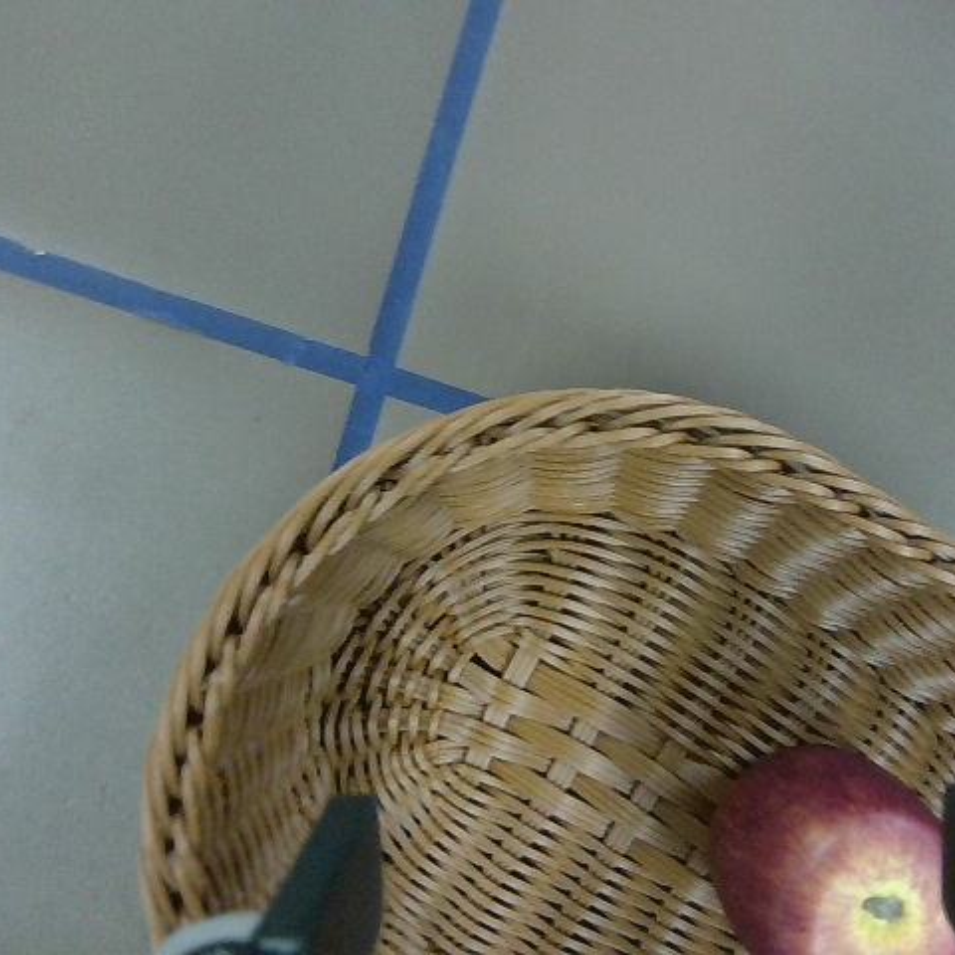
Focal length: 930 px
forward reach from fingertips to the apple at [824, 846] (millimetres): 109
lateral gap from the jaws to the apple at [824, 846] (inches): 2.3 right
